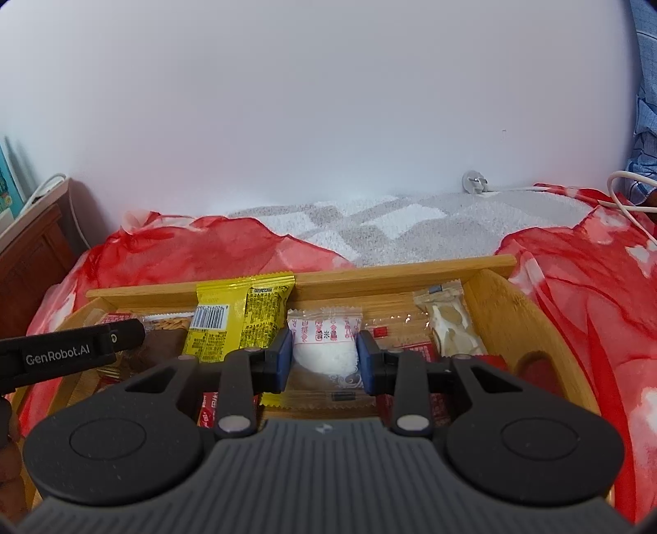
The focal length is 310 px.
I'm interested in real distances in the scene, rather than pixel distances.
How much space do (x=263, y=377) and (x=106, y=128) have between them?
1.573 ft

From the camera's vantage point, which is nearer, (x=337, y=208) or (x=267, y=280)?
(x=267, y=280)

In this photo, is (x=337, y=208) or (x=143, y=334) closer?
(x=143, y=334)

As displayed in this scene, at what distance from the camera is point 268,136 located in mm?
368

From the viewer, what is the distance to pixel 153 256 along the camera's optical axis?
32.5cm

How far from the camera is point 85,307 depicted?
216mm

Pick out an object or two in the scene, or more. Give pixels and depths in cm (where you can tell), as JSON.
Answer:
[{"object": "clear wrapper", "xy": [325, 353]}, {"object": "tall yellow snack packet", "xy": [242, 325], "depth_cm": 17.8}]

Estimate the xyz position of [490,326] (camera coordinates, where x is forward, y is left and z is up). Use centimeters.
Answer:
(16.0, -9.8, -3.8)

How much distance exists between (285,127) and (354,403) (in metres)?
0.335

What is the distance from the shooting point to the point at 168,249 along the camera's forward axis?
1.081 ft

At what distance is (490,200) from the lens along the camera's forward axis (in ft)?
1.109

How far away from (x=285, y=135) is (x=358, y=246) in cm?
18.9

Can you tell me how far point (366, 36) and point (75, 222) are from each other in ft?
1.932

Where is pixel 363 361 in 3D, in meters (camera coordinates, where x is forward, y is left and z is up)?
(0.114, -0.015, -0.038)

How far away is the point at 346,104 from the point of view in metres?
0.336

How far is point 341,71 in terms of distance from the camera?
0.310 meters

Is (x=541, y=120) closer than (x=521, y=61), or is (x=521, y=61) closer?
(x=521, y=61)

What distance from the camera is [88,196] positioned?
430 mm
